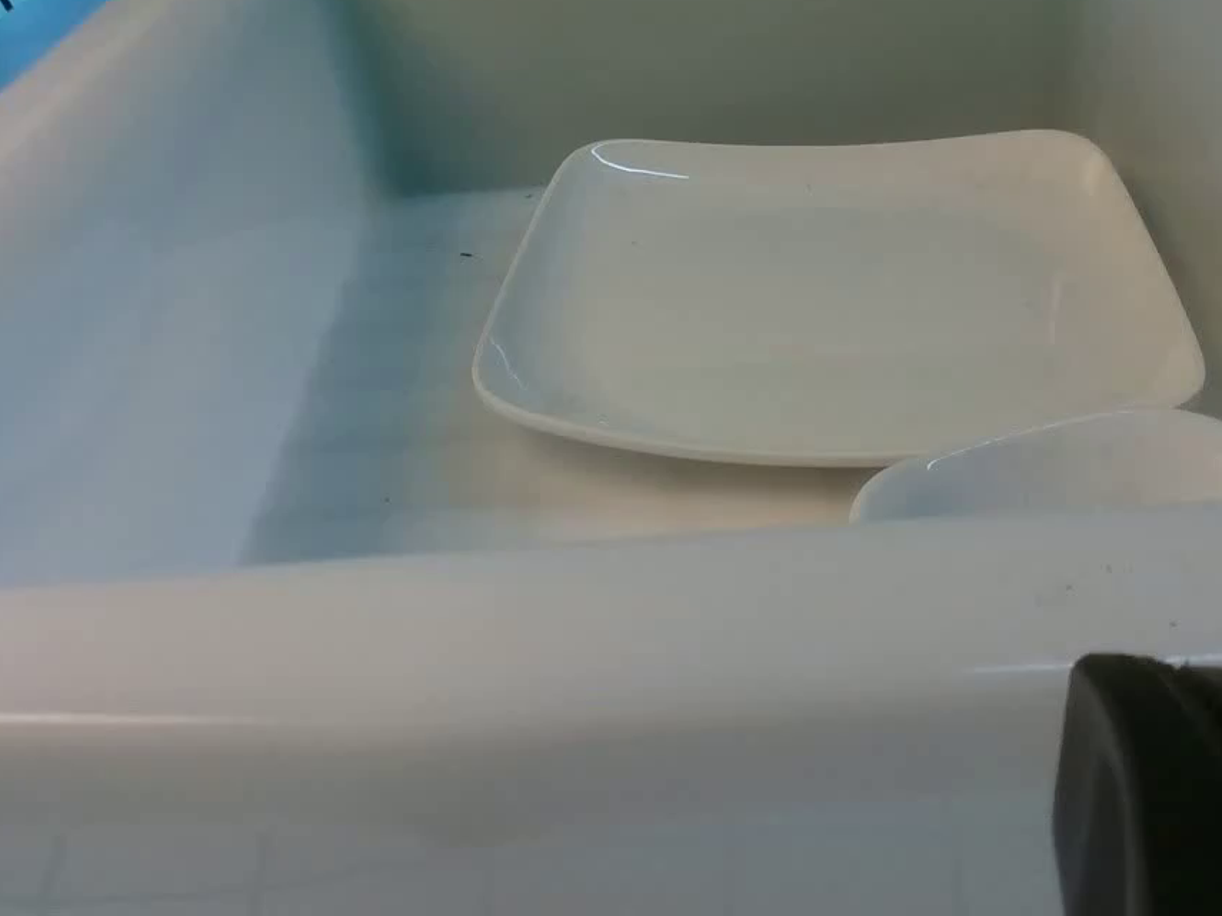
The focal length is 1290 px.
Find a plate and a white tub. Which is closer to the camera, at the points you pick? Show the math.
Plate: at (865, 303), depth ≈ 46.7 cm
White tub: at (122, 339), depth ≈ 35.1 cm
Compare the depths: 35.1 < 46.7
Answer: white tub
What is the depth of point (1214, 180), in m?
0.47
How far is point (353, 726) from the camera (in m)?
0.14
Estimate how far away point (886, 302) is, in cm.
46.8
